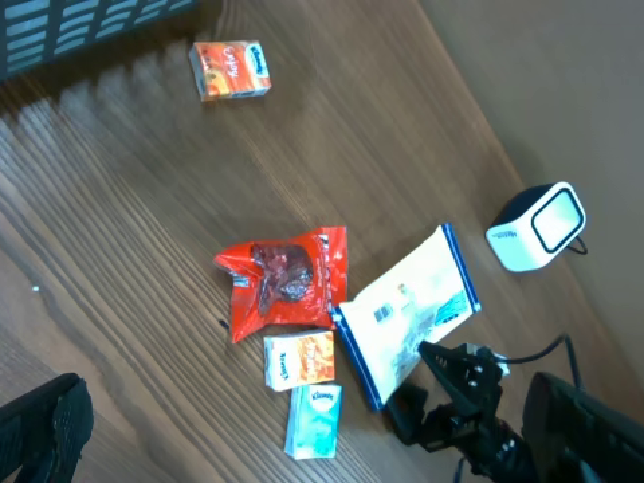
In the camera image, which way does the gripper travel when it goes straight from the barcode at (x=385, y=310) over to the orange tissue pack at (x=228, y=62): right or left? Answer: Left
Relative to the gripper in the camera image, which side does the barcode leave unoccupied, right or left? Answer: Left
